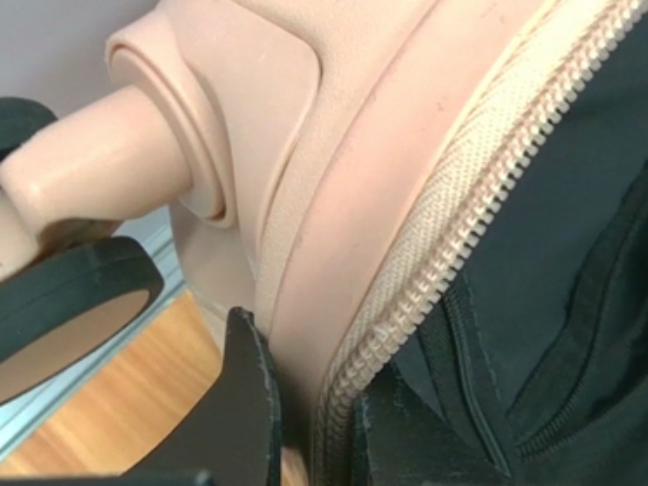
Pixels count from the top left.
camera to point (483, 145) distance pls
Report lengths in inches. 3.7 in
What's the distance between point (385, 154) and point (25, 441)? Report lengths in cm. 44.1 cm
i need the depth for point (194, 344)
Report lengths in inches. 20.7 in
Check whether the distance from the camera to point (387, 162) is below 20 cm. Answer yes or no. yes
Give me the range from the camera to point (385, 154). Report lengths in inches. 4.1 in
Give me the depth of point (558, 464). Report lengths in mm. 445 mm
